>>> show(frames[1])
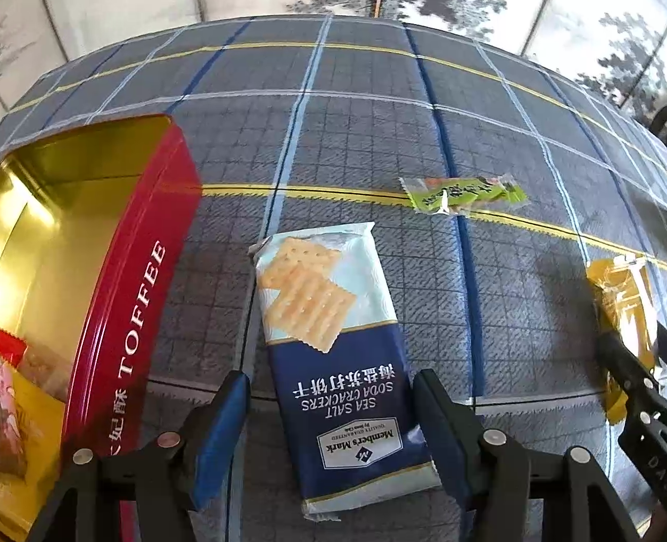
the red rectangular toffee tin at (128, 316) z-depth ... 10 cm
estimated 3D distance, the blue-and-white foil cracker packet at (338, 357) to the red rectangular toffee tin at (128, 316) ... 8 cm
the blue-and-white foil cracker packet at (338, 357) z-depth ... 11 cm
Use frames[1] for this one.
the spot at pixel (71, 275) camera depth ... 14 cm
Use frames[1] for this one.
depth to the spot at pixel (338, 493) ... 9 cm
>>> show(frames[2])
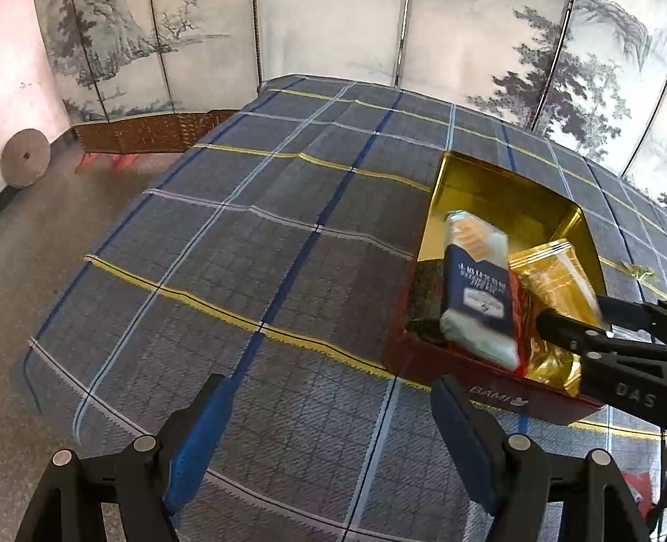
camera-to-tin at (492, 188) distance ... 31 cm
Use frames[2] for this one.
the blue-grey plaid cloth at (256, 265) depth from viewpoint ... 26 cm
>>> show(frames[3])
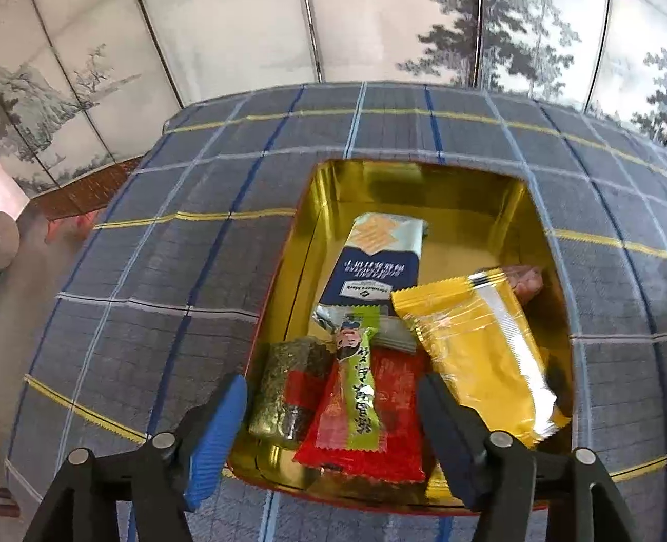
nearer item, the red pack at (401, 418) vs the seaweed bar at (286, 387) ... the red pack
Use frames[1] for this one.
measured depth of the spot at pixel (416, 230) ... 16 cm
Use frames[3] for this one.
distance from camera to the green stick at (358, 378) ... 14 cm
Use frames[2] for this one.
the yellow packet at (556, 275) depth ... 18 cm
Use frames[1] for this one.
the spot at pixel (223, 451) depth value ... 8 cm
